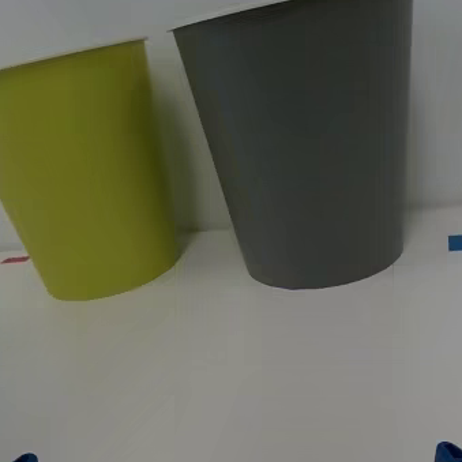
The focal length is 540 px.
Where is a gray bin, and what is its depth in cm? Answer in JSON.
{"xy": [310, 132], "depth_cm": 41.1}
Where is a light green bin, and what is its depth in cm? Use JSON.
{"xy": [83, 179], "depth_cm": 49.7}
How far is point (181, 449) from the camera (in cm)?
33.0
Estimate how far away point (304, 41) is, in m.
0.37
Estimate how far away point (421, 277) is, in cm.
46.6
